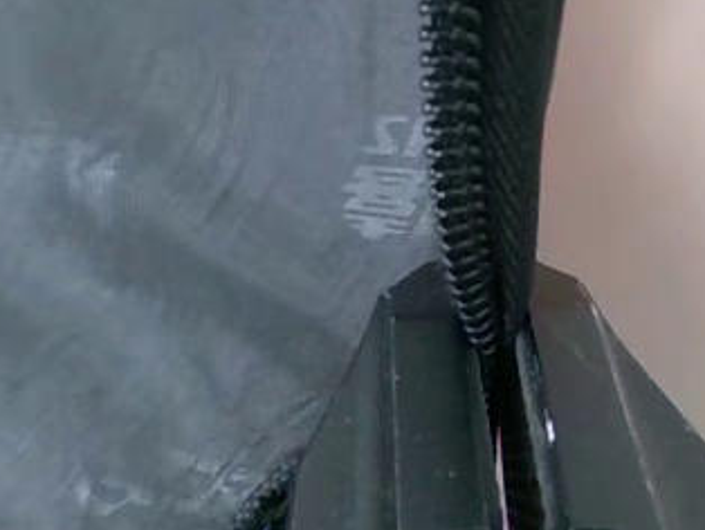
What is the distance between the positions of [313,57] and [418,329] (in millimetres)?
66

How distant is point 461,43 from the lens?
6.1 cm

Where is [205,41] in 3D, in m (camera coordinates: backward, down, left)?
(-0.139, -0.035, 0.023)

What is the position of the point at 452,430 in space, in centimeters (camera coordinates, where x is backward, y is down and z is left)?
(-6.6, 1.2, -0.7)

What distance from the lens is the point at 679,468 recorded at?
6.5cm

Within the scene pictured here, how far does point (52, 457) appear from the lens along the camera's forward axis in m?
0.129

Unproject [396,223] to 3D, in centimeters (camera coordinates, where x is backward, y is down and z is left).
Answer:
(-11.4, -0.5, -0.6)

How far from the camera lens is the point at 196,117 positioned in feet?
0.442

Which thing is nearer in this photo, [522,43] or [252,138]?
[522,43]

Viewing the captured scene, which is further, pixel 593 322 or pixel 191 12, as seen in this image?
pixel 191 12

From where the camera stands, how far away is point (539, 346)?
72mm

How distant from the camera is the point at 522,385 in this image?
0.071 metres

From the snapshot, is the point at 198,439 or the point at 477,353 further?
the point at 198,439

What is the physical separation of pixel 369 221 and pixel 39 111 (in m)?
0.070

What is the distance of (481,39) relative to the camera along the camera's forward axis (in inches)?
2.41

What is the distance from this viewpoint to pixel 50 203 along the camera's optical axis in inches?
5.78

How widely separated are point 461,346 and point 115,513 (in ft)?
0.223

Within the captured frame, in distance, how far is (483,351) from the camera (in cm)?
7.5

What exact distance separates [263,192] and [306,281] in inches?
0.62
